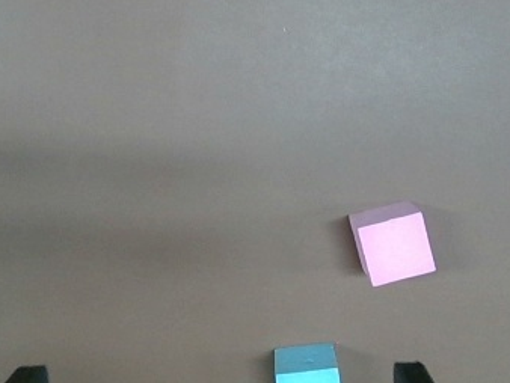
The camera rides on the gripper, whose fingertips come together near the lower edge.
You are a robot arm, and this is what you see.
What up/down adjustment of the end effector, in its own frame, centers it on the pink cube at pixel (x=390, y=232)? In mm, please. down: 53 mm
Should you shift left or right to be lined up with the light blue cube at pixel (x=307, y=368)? right
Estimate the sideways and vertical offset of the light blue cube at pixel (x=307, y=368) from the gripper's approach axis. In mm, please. right: 59 mm / down: 193 mm
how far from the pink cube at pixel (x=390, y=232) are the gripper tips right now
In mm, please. 403 mm
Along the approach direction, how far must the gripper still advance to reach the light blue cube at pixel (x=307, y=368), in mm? 390 mm
